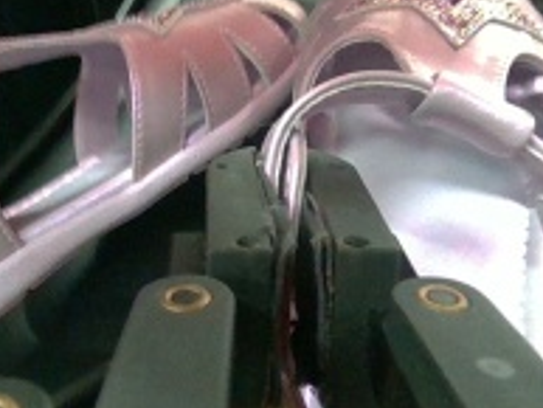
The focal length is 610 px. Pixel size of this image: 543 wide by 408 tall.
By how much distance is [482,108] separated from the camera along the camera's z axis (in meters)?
0.112

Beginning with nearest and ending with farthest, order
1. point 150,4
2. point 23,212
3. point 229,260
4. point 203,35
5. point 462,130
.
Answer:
1. point 229,260
2. point 462,130
3. point 23,212
4. point 203,35
5. point 150,4

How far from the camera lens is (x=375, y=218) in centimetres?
8.6

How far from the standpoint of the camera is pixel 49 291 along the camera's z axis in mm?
214

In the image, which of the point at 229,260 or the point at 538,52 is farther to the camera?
the point at 538,52

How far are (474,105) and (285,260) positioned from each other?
0.049 metres

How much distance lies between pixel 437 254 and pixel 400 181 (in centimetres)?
1.8

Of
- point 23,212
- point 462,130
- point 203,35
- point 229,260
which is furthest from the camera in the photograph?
point 203,35

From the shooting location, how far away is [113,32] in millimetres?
170

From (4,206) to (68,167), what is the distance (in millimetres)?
30

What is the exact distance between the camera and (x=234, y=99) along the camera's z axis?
0.587ft

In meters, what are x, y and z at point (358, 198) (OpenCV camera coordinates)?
(0.013, -0.001, 0.092)

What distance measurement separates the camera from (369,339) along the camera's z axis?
80 mm

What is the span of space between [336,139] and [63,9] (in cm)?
136.1

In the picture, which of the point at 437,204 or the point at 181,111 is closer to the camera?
the point at 437,204

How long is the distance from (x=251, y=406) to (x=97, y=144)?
0.121m

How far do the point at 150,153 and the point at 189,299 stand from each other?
0.326 ft

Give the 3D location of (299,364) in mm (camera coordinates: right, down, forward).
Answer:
(4, 22, 88)

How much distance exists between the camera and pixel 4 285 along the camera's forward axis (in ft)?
0.492

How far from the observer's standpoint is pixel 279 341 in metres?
0.085

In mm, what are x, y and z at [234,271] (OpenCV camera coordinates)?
(-5, 9, 79)

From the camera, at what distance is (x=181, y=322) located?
6.8 cm

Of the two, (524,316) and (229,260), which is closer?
(229,260)
